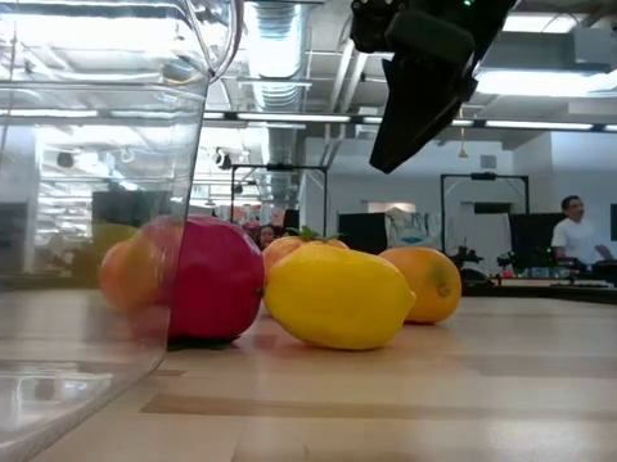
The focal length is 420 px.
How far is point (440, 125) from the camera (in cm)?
38.2
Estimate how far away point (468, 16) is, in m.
0.312
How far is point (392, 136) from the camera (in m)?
0.325
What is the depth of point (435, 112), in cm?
30.3
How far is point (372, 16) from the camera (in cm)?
32.5
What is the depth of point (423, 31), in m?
0.262
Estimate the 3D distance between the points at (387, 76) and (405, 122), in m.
0.037
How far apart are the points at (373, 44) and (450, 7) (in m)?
0.072
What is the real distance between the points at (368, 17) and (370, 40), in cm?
3.3
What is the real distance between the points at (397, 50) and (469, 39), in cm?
13.0
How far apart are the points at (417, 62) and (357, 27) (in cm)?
7.9
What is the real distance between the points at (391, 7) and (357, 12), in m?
0.030
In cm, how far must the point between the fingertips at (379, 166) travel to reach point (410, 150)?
4.2
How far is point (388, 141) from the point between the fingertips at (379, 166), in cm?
4.3
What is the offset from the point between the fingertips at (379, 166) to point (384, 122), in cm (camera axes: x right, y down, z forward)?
-0.5, -2.7, -4.5
